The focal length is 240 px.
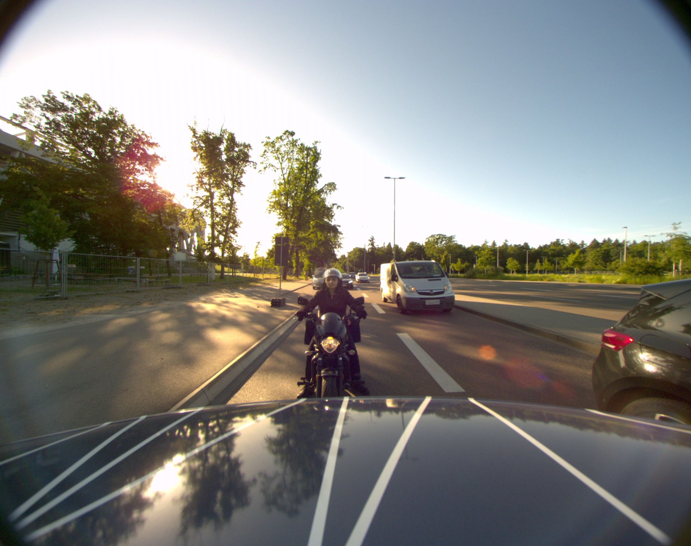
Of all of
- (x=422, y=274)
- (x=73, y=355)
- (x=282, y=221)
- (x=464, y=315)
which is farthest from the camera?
(x=282, y=221)

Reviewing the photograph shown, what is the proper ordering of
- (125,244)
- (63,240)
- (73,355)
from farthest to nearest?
(125,244)
(63,240)
(73,355)

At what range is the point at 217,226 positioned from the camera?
1300 inches

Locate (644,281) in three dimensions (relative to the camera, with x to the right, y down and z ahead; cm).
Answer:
(2539, 51, 2072)

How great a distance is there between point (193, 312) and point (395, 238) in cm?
2259

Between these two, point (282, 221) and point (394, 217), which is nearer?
point (394, 217)

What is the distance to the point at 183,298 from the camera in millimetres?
12685

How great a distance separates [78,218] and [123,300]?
19.5 metres

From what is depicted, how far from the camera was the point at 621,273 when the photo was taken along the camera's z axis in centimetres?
2295

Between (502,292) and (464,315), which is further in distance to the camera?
(502,292)

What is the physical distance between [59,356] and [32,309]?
7407mm

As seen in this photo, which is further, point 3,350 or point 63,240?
point 63,240

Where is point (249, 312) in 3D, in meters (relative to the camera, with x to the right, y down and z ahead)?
(-3.73, 1.42, 9.30)

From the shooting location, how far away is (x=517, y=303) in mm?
11573

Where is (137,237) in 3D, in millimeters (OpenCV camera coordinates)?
(-22978, -4150, 26691)

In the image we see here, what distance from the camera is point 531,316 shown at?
748cm

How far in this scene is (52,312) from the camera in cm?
817

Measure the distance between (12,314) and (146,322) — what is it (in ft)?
15.3

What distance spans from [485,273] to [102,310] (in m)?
50.3

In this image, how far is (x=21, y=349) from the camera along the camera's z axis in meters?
4.63

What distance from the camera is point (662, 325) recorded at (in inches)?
62.4

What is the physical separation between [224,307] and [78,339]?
5.08m

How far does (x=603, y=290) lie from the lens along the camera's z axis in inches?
667
